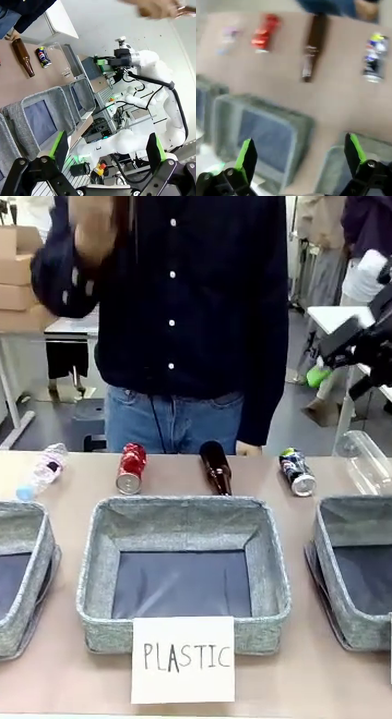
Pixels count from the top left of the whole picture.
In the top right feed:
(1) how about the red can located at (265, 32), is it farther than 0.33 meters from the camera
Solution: yes
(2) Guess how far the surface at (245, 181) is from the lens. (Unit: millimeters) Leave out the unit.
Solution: 84
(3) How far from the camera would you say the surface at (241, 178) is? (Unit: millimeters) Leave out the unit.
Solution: 87
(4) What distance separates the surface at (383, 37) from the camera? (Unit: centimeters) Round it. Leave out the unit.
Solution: 33
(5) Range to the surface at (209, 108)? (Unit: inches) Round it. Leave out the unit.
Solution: 20
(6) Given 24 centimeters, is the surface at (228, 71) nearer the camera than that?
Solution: no
